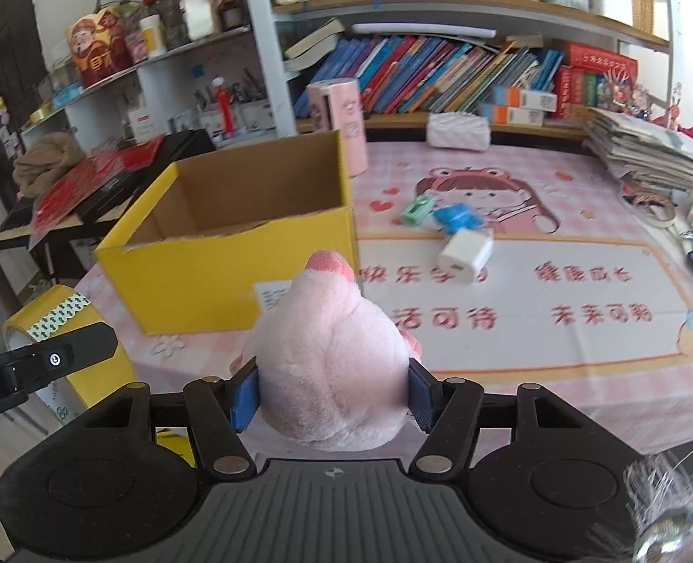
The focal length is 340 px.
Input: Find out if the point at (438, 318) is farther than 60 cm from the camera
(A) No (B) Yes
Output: A
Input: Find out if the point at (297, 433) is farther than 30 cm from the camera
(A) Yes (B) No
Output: B
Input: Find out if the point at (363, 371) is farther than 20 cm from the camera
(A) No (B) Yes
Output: A
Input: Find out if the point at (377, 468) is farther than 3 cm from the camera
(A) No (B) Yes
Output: B
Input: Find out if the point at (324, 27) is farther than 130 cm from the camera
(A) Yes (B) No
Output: B
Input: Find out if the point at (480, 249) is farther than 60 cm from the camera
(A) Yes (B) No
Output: B
